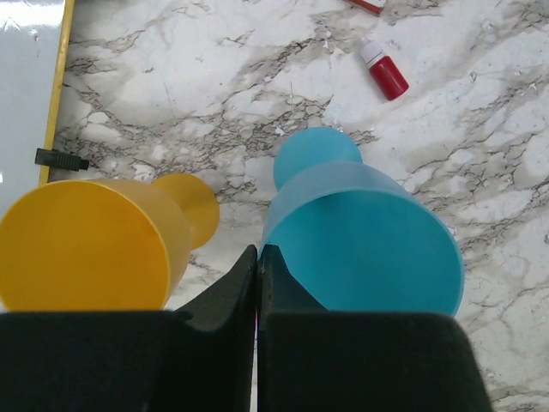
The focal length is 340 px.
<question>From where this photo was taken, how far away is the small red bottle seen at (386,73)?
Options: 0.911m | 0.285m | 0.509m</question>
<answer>0.285m</answer>
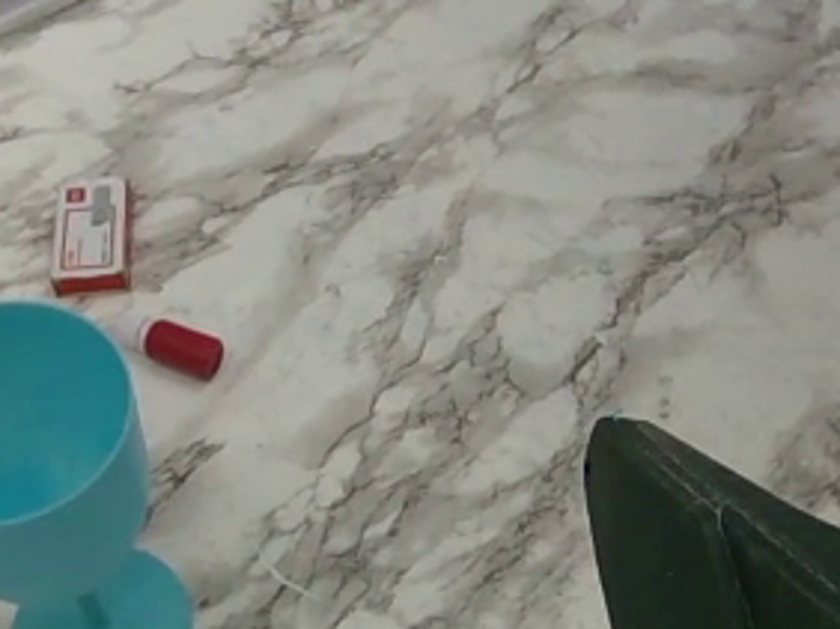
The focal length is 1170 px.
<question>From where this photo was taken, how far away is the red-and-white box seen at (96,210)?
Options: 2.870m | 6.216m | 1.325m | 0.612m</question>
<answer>0.612m</answer>
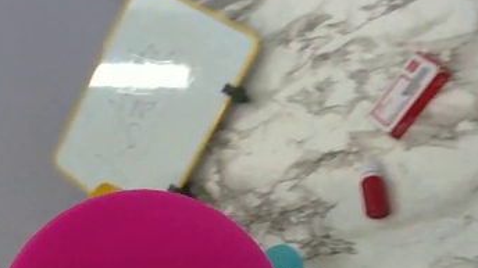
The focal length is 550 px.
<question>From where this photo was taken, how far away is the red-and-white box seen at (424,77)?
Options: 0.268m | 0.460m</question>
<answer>0.460m</answer>
